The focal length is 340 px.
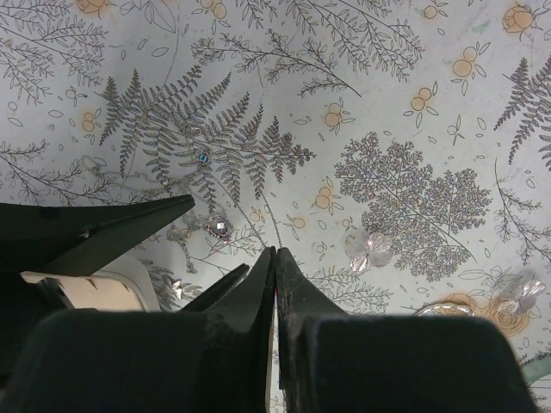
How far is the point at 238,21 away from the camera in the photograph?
0.23 m

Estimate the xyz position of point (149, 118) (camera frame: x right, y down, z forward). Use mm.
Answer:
(-93, -67, 242)

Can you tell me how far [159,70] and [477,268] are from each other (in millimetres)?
280

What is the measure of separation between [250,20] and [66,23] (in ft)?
0.42

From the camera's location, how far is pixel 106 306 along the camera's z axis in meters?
0.25

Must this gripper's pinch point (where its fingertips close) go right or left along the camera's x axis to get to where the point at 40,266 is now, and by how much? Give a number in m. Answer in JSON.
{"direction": "left", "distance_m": 0.103}

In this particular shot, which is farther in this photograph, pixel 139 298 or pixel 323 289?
pixel 323 289

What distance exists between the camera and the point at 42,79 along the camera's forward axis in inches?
9.37

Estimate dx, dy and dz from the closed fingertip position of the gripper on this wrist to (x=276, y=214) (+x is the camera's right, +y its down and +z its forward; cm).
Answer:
(-0.1, -1.5, 10.7)

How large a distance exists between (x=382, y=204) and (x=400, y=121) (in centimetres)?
6.1

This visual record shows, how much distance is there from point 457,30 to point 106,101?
0.25 meters

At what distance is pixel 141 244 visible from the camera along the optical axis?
0.871 feet

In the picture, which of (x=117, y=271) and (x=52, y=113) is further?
(x=52, y=113)

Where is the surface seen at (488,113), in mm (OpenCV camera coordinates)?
(148, -69, 235)

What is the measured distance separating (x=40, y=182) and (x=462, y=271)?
1.100 feet

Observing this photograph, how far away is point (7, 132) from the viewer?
248 mm

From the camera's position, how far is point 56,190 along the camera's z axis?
0.844 ft

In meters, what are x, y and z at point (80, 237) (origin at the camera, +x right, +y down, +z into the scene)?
(-0.087, 0.012, 0.147)

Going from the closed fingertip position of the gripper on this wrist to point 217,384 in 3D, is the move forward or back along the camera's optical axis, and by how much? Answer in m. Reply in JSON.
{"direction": "back", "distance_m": 0.116}

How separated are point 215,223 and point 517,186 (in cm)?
22.7

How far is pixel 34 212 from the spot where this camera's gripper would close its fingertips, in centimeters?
10.1

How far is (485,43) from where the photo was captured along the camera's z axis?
0.22 m

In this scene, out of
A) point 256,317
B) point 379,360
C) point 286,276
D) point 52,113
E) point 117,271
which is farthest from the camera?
point 52,113

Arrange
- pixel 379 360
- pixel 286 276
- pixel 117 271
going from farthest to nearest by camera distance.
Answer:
pixel 117 271 > pixel 286 276 > pixel 379 360

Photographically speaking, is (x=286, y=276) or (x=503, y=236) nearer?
(x=286, y=276)

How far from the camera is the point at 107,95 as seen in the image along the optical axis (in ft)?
0.79

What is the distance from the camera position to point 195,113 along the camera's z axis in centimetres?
24.1
